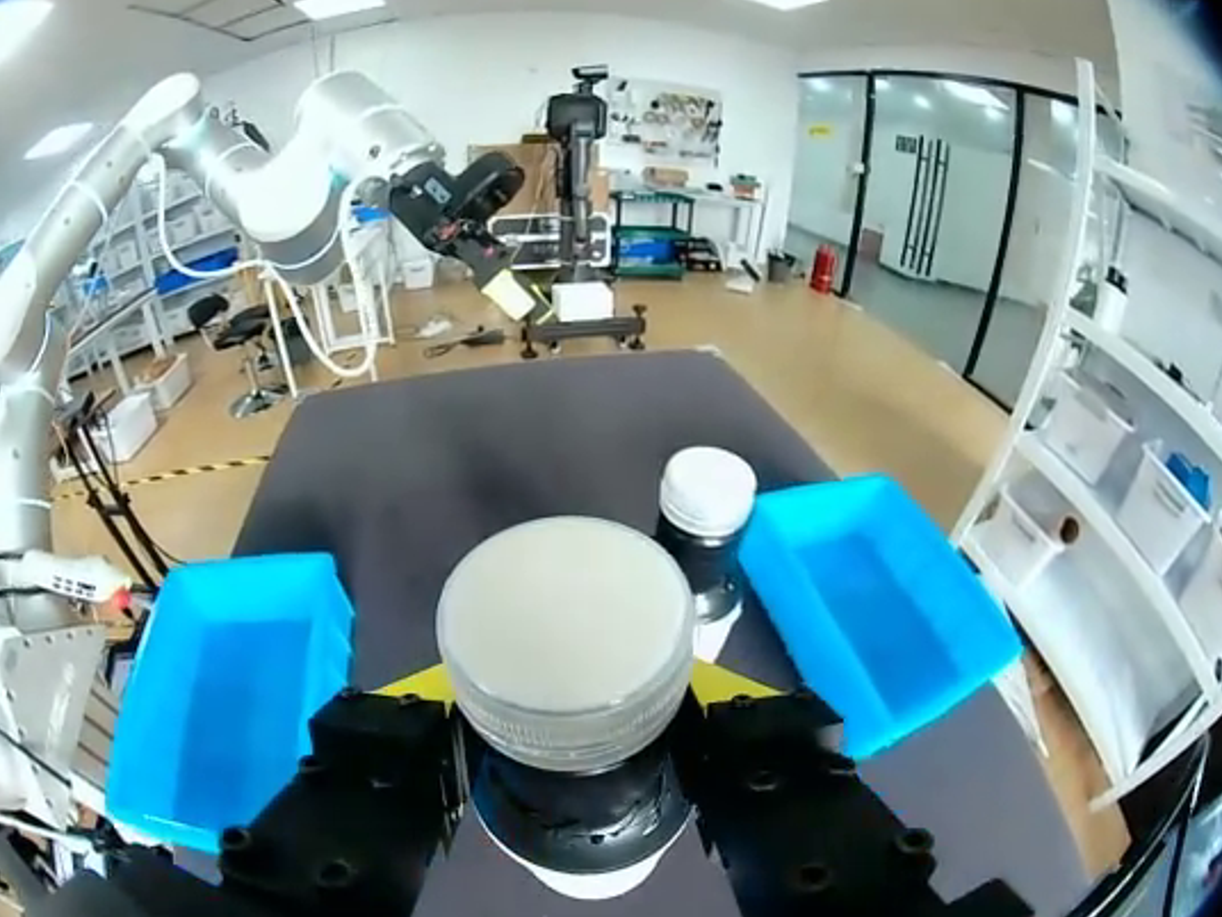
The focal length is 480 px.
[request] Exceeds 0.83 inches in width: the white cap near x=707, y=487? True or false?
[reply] true
